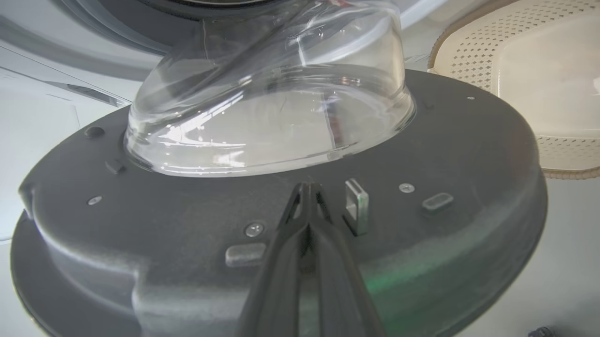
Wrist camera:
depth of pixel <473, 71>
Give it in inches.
14.4 inches
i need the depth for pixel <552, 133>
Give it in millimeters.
319 millimeters
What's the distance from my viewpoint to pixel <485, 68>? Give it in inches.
14.2 inches
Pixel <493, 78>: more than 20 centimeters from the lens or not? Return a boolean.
true
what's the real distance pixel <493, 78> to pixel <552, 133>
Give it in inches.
4.9 inches
